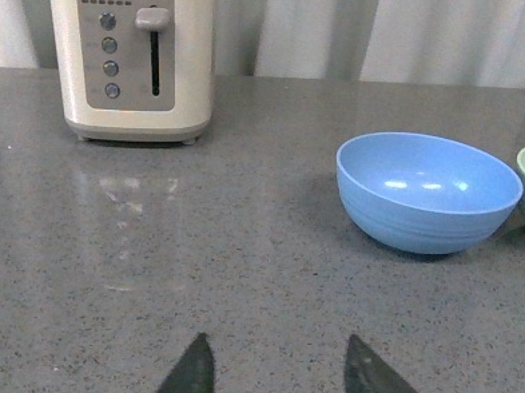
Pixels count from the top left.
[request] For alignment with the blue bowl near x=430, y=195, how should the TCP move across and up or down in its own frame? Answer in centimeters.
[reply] right 16.5 cm, down 11.9 cm
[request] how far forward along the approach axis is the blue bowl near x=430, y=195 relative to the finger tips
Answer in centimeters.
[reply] 32.2 cm
